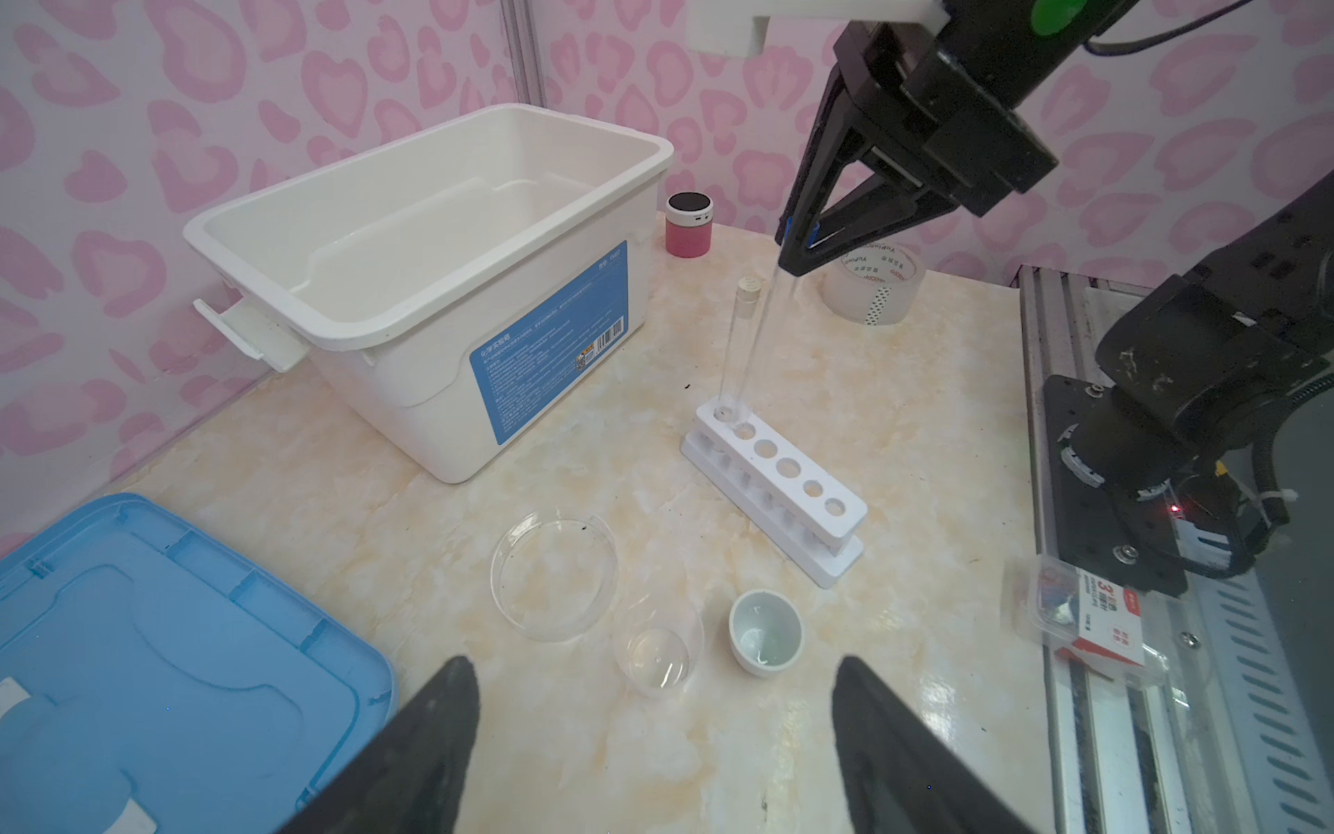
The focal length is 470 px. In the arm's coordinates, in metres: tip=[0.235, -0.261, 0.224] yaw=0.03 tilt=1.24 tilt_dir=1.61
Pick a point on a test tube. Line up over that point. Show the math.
Test tube: pixel (734, 412)
Spot straight below the gripper: (655, 819)
Error right in the picture ≈ 0.065 m
Error up in the picture ≈ 0.225 m
Picture right, in the arm's axes = (cos(yaw), sin(yaw)) = (cos(0.03), sin(0.03)) = (1.000, 0.030)
Picture up, in the arm's axes = (-sin(yaw), cos(yaw)) = (-0.030, 1.000)
Move = error right × picture right + error up × picture up = 0.065 × (1.000, 0.030) + 0.225 × (-0.030, 1.000) = (0.058, 0.227) m
New position = tip + move = (0.235, -0.261) + (0.058, 0.227) = (0.293, -0.034) m
Length of the move = √(0.058² + 0.227²) = 0.234 m
Lined up already (within 0.02 m)? 0.234 ≥ 0.02, so no
